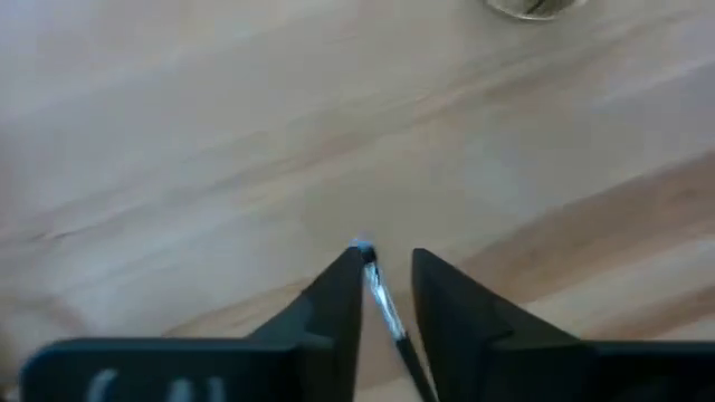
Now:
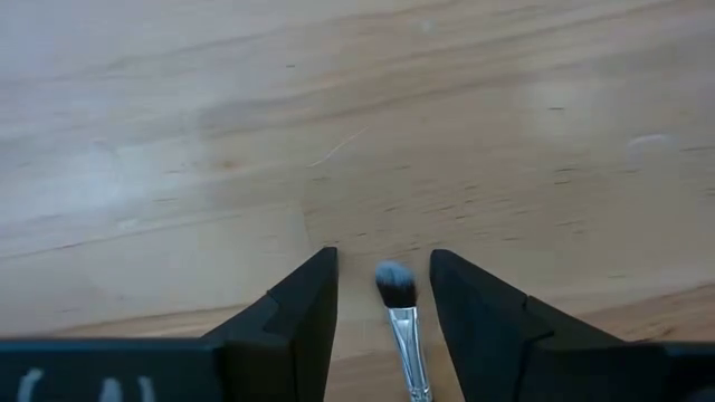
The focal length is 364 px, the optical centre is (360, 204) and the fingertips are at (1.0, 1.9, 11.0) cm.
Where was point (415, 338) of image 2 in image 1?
[385, 289]
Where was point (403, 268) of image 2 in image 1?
[368, 241]
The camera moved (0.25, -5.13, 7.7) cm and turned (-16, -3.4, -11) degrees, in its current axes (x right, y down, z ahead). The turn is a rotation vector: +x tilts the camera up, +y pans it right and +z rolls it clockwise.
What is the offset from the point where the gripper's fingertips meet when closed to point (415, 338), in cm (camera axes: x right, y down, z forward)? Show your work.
In image 1: (385, 289)
Lens distortion: small
With the camera's turn undone = (385, 289) rotated by (16, 3.4, 11) degrees = (399, 192)
Shift in y = 192 − 338 = -146 px
Pixels from centre = 192 − 204 = -12 px
Depth = (focal length × move down − pixels from centre × move ahead) / shift = (364 × (-5.13) − (-12) × 7.7) / (-146) = (-1867.32 − (-92.4)) / (-146) = -1774.92 / (-146) = 12.2 cm
Right of the camera = (x − centre x) × depth / focal length = (415 − 360) × 12.2 / 364 = 1.8 cm
Down from the camera = (y − centre y) × depth / focal length = (338 − 204) × 12.2 / 364 = 4.5 cm
Offset = (right, down, depth) − fingertips = (1.8, 4.5, 12.2) − (1.0, 1.9, 11.0) = (0.8, 2.6, 1.2) cm
If I closed now, would that point be between the fingertips? no
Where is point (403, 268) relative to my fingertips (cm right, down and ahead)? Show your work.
In image 1: (368, 241)
Lens distortion: small
With the camera's turn undone = (368, 241) rotated by (16, 3.4, 11) degrees = (392, 142)
Shift in y = 142 − 268 = -126 px
Pixels from centre = 142 − 204 = -62 px
Depth = (focal length × move down − pixels from centre × move ahead) / shift = (364 × (-5.13) − (-62) × 7.7) / (-126) = (-1867.32 − (-477.4)) / (-126) = -1389.92 / (-126) = 11.0 cm
Right of the camera = (x − centre x) × depth / focal length = (403 − 360) × 11.0 / 364 = 1.3 cm
Down from the camera = (y − centre y) × depth / focal length = (268 − 204) × 11.0 / 364 = 1.9 cm
Offset = (right, down, depth) − fingertips = (1.3, 1.9, 11.0) − (1.0, 1.9, 11.0) = (0.3, 0.0, 0.0) cm
If I closed now, would that point be between the fingertips? yes
